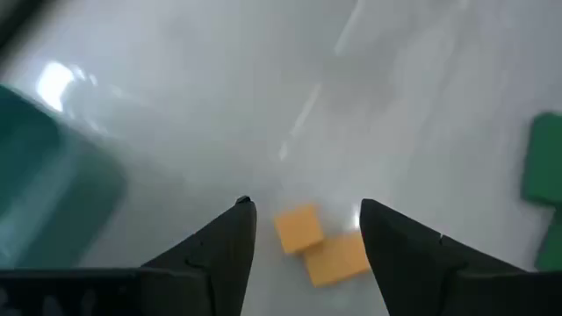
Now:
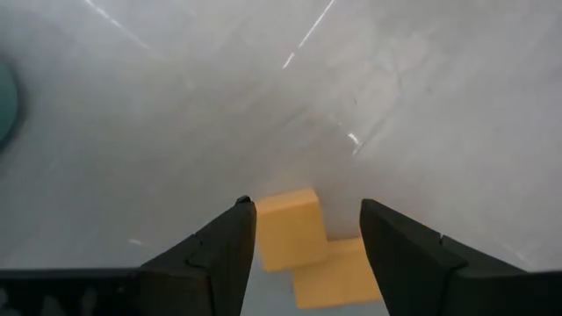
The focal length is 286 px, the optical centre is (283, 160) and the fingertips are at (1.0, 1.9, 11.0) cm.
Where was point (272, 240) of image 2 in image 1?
[287, 230]
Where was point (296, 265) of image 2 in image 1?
[305, 245]
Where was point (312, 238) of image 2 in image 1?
[311, 225]
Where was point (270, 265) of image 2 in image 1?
[287, 248]
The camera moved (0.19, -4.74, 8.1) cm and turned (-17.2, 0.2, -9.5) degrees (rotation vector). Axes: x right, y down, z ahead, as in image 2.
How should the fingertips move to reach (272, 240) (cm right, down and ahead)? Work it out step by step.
Match in image 1: (287, 230)
Lens distortion: small
With the camera's turn undone = (287, 230) rotated by (17.2, -0.2, 9.5) degrees = (282, 143)
Disparity in y = 143 − 240 = -97 px
Pixels from centre = 143 − 160 = -17 px
Depth = (focal length × move down − pixels from centre × move ahead) / disparity = (286 × (-4.74) − (-17) × 8.1) / (-97) = (-1355.64 − (-137.7)) / (-97) = -1217.94 / (-97) = 12.6 cm
Right of the camera = (x − centre x) × depth / focal length = (272 − 283) × 12.6 / 286 = -0.5 cm
Down from the camera = (y − centre y) × depth / focal length = (240 − 160) × 12.6 / 286 = 3.5 cm
Offset = (right, down, depth) − fingertips = (-0.5, 3.5, 12.6) − (1.0, 1.9, 11.0) = (-1.5, 1.6, 1.6) cm
Between the fingers? no
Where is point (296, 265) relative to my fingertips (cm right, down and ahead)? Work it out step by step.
Match in image 1: (305, 245)
Lens distortion: small
With the camera's turn undone = (305, 245) rotated by (17.2, -0.2, 9.5) degrees = (296, 159)
Disparity in y = 159 − 265 = -106 px
Pixels from centre = 159 − 160 = -1 px
Depth = (focal length × move down − pixels from centre × move ahead) / disparity = (286 × (-4.74) − (-1) × 8.1) / (-106) = (-1355.64 − (-8.1)) / (-106) = -1347.54 / (-106) = 12.7 cm
Right of the camera = (x − centre x) × depth / focal length = (296 − 283) × 12.7 / 286 = 0.6 cm
Down from the camera = (y − centre y) × depth / focal length = (265 − 160) × 12.7 / 286 = 4.7 cm
Offset = (right, down, depth) − fingertips = (0.6, 4.7, 12.7) − (1.0, 1.9, 11.0) = (-0.4, 2.8, 1.7) cm
Between the fingers? no
